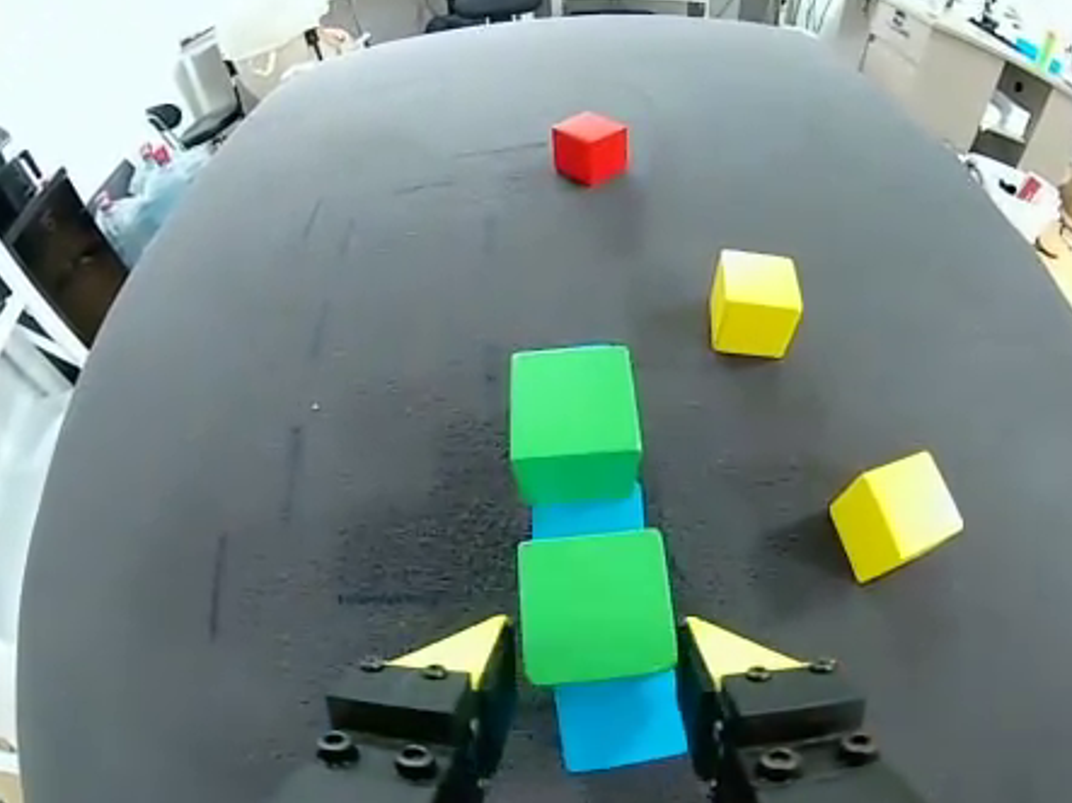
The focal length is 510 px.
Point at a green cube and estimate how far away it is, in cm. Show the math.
Pixel: (596, 603)
Endpoints: (521, 615), (671, 601)
Size in the image = √((671 - 521)² + (615 - 601)²) = 151 px
True size ≈ 2.9 cm
Depth = focal length · true size / size in the image = 510 · 2.9 / 151 = 9.8 cm
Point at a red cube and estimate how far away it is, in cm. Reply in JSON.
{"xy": [589, 141], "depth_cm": 23.7}
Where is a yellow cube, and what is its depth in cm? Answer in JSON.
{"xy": [896, 511], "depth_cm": 13.6}
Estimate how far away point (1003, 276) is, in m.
0.241
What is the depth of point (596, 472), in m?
0.122
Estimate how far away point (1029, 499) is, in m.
0.167
